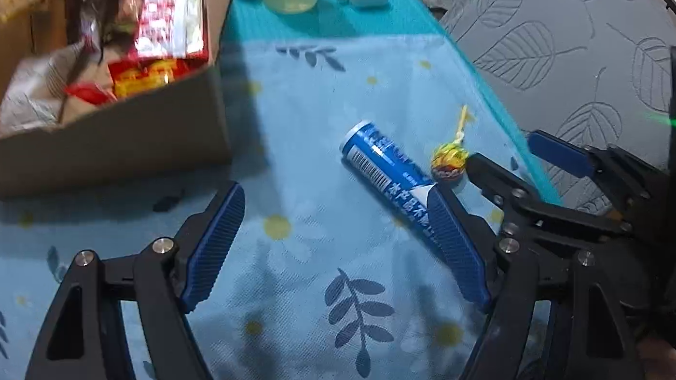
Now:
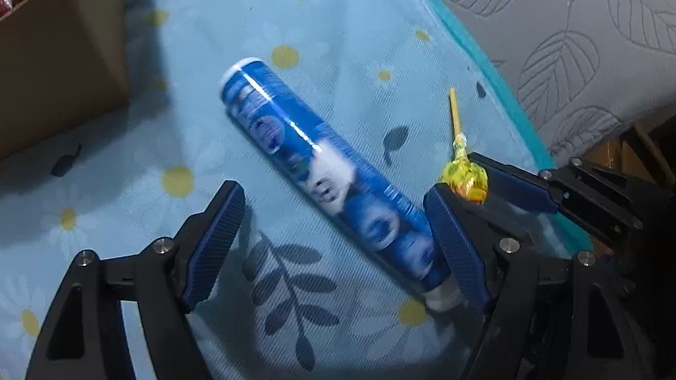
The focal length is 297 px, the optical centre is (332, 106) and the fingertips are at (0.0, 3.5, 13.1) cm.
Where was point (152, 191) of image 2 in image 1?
[255, 233]
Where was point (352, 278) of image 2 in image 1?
[407, 306]
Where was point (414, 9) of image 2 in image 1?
[463, 92]
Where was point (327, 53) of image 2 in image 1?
[394, 132]
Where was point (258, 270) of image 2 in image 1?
[336, 298]
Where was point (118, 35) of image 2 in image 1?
[222, 101]
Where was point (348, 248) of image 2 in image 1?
[406, 283]
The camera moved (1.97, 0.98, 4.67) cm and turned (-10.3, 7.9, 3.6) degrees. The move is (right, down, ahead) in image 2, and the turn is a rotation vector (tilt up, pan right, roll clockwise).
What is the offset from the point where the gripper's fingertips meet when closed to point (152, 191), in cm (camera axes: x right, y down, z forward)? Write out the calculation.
Same point in image 1: (255, 233)
Lens distortion: too large to triangulate
Depth by eye ≈ 11.7 cm
Right of the camera ≈ -8.5 cm
Down from the camera ≈ 4.0 cm
From the fingertips = (right, down, depth) - fingertips = (-8.5, 4.0, 11.7) - (0.0, 3.5, 13.1) = (-8.5, 0.5, -1.4) cm
Would the fingertips close on that exact spot? no
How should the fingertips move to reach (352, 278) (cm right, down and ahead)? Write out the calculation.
Same point in image 1: (407, 306)
Lens distortion: too large to triangulate
Depth by eye ≈ 11.9 cm
Right of the camera ≈ 0.9 cm
Down from the camera ≈ 7.9 cm
From the fingertips = (right, down, depth) - fingertips = (0.9, 7.9, 11.9) - (0.0, 3.5, 13.1) = (0.9, 4.4, -1.2) cm
Would the fingertips close on that exact spot? no
